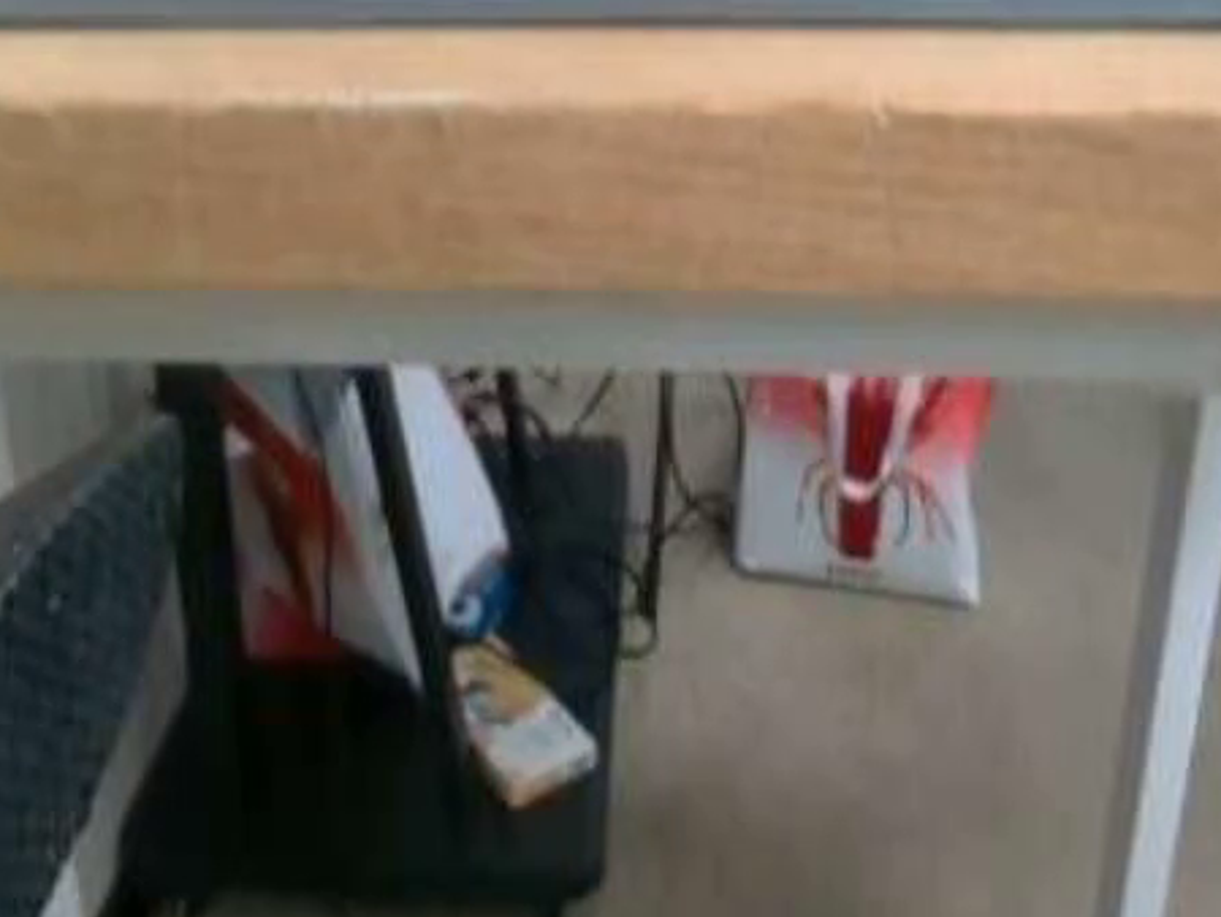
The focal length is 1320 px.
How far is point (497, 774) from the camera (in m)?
1.146
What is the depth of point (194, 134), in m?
0.170
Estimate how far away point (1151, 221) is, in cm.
16.4
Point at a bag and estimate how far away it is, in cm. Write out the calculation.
Location: (858, 462)
Edges: (742, 476), (970, 492)
Size in pixels = sqrt((970 - 742)^2 + (492 - 476)^2) = 229 px
Real size: about 25.7 cm
Distance from the camera = focal length * real size / size in pixels = 1320 * 25.7 / 229 = 148.1 cm
